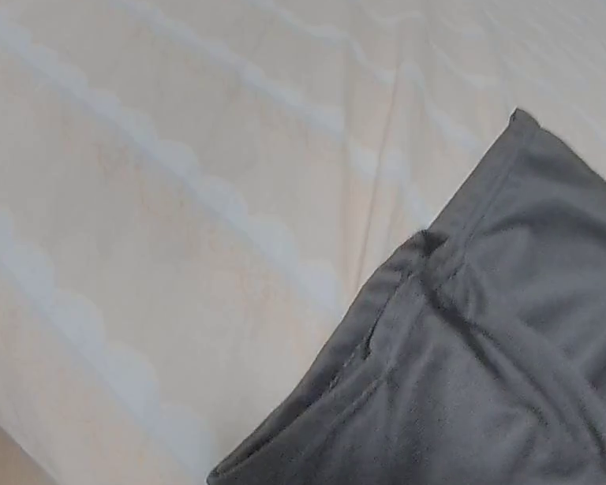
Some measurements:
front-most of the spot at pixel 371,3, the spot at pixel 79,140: The spot at pixel 79,140
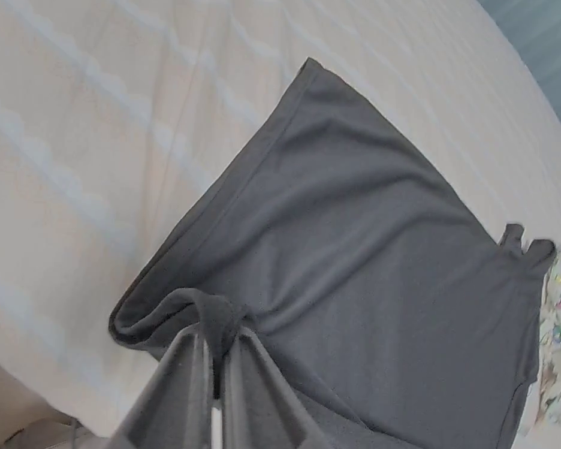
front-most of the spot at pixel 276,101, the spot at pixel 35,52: The spot at pixel 35,52
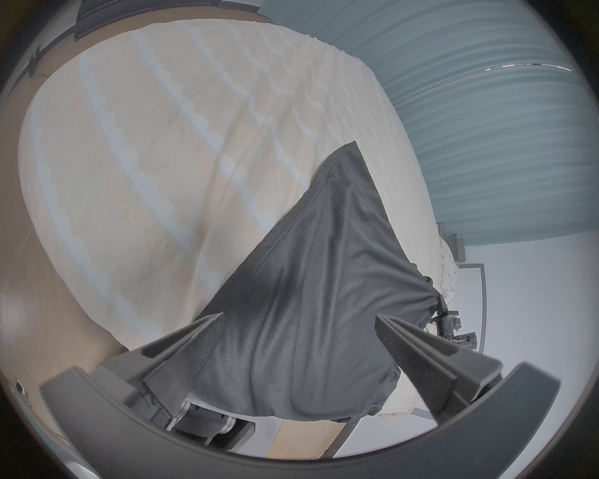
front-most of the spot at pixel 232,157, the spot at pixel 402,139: The spot at pixel 232,157
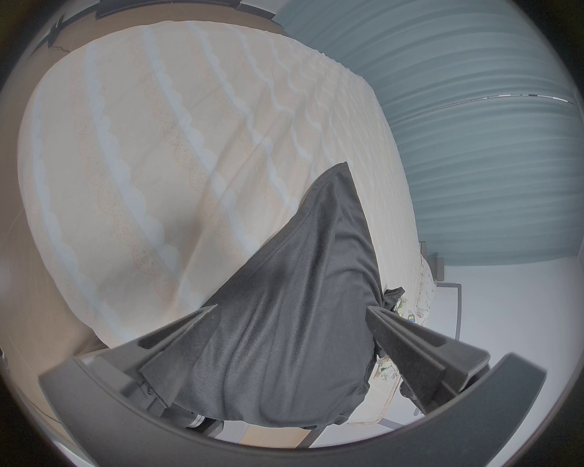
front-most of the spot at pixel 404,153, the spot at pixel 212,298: The spot at pixel 212,298
